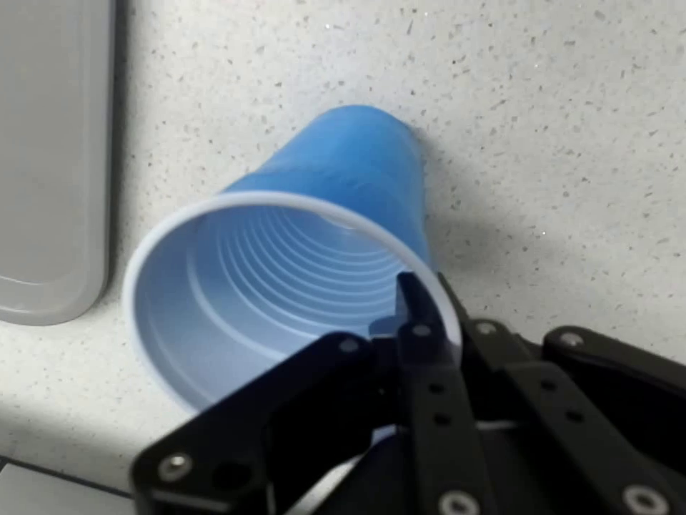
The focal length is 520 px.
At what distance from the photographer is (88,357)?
33.9 cm

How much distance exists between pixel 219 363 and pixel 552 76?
6.96 inches

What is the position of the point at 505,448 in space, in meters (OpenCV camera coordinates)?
(0.028, 0.033, 0.092)

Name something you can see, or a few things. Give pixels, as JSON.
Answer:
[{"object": "blue cup", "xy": [351, 157]}]

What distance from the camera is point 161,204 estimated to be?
270 mm

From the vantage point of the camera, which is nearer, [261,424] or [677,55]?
[261,424]

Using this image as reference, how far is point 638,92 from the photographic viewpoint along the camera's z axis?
22.2cm

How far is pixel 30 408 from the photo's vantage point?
372mm

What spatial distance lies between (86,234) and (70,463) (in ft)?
0.785

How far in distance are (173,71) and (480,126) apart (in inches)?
5.51

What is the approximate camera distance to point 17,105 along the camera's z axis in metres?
0.242

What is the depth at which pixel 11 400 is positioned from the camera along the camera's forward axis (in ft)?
1.213

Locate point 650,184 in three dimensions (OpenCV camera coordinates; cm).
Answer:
(14.2, -3.4, 24.5)

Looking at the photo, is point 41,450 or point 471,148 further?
point 41,450

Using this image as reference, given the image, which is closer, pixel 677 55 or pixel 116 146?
pixel 677 55

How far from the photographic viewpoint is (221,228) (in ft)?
0.600

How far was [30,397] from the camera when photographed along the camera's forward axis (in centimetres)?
36.6

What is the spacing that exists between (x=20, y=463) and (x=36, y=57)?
1.105 ft
